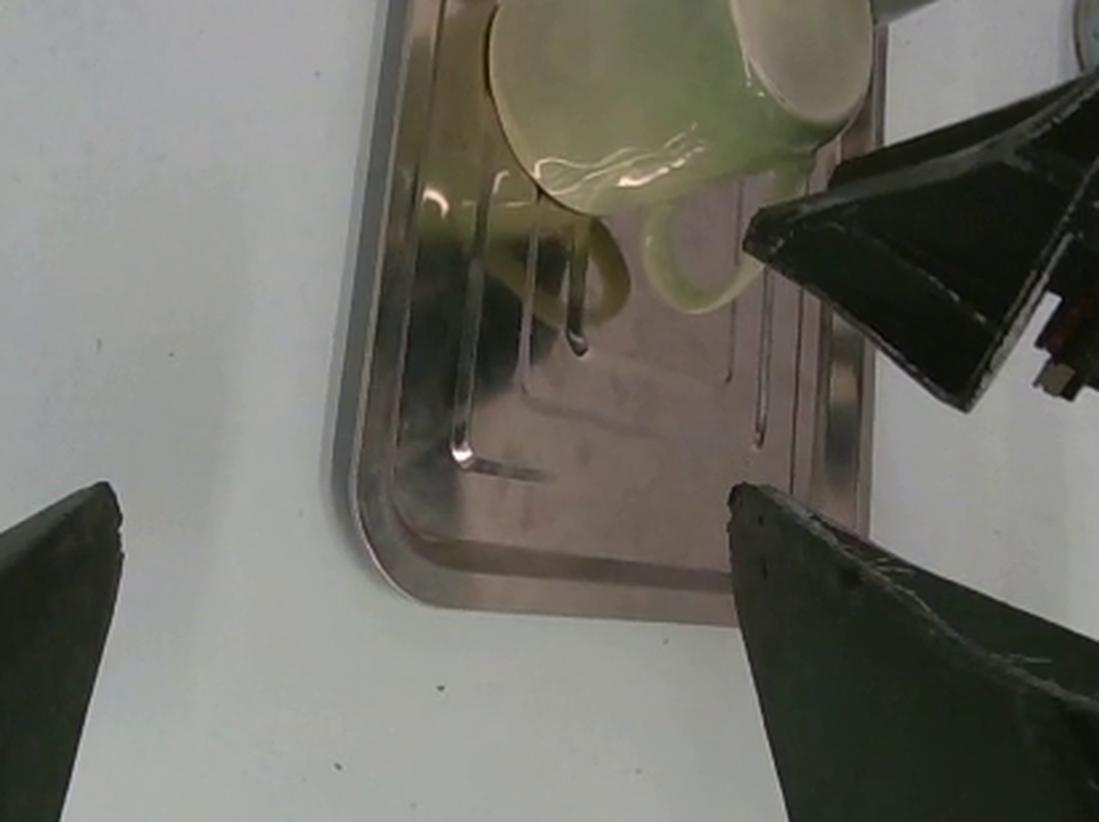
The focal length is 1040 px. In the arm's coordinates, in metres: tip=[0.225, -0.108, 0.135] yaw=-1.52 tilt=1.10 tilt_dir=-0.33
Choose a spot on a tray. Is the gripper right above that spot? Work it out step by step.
Tray: at (544, 450)
Where the gripper would land: (111, 501)
Gap right in the picture: about 0.143 m
Gap up in the picture: about 0.016 m
Picture right, in the arm's axes = (cos(yaw), sin(yaw)) = (cos(-1.52), sin(-1.52)) = (0.051, -0.999)
Picture up, in the arm's axes = (-sin(yaw), cos(yaw)) = (0.999, 0.051)
Move = gap right * picture right + gap up * picture up = 0.143 * (0.051, -0.999) + 0.016 * (0.999, 0.051) = (0.023, -0.142) m
New position = tip + move = (0.225, -0.108) + (0.023, -0.142) = (0.248, -0.250) m
Distance to move = sqrt(0.023^2 + (-0.142)^2) = 0.144 m
Lined up (within 0.02 m)? 0.144 >= 0.02, so no
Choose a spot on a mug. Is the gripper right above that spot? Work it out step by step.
Mug: at (685, 51)
Where the gripper would land: (111, 501)
Gap right in the picture: about 0.130 m
Gap up in the picture: about 0.122 m
Picture right, in the arm's axes = (cos(yaw), sin(yaw)) = (cos(-1.52), sin(-1.52)) = (0.051, -0.999)
Picture up, in the arm's axes = (-sin(yaw), cos(yaw)) = (0.999, 0.051)
Move = gap right * picture right + gap up * picture up = 0.130 * (0.051, -0.999) + 0.122 * (0.999, 0.051) = (0.129, -0.124) m
New position = tip + move = (0.225, -0.108) + (0.129, -0.124) = (0.354, -0.232) m
Distance to move = sqrt(0.129^2 + (-0.124)^2) = 0.179 m
Lined up (within 0.02 m)? 0.179 >= 0.02, so no
